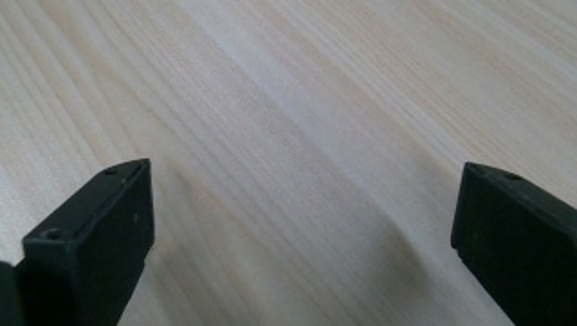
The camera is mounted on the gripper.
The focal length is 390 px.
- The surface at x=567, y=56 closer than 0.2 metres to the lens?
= Yes
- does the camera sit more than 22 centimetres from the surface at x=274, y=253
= No
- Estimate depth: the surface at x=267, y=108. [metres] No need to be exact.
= 0.13
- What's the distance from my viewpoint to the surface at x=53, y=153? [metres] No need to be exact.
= 0.12
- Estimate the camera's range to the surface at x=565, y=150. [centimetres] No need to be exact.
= 14
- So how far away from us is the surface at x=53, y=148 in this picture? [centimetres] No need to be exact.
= 12
